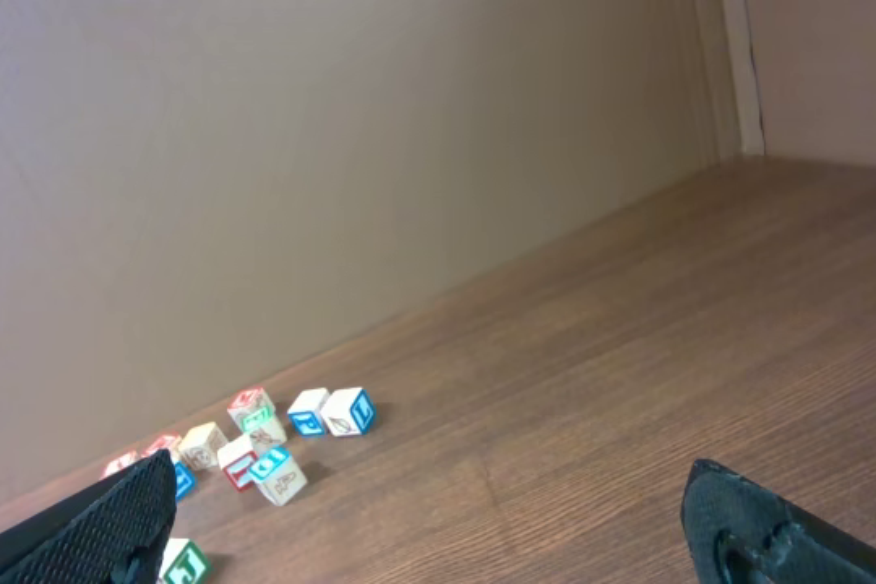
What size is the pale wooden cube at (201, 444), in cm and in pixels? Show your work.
Physical span ≈ 4.2 cm
Edge pixels: (191, 429), (215, 464)
Span in the image = √((215 − 191)² + (464 − 429)²) = 42 px
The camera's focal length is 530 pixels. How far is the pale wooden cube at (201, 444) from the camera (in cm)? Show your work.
Distance from the camera = focal length × physical span ÷ span in the image = 530 × 4.2 ÷ 42 = 53.0 cm
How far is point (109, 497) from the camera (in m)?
0.08
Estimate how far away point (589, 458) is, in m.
0.34
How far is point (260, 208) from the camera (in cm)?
57.7
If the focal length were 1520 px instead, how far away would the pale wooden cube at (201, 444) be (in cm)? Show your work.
Distance from the camera = focal length × physical span ÷ span in the image = 1520 × 4.2 ÷ 42 = 152.0 cm
